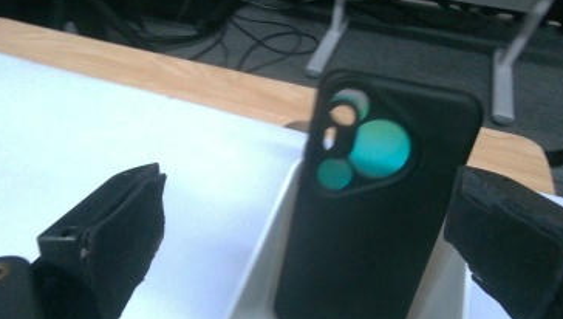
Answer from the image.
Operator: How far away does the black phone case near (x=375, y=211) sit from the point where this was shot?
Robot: roughly 17.2 cm
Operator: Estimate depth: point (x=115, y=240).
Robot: roughly 6.8 cm
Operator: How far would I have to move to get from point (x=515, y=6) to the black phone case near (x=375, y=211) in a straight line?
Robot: roughly 156.4 cm
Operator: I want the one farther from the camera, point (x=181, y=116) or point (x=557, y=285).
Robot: point (x=181, y=116)
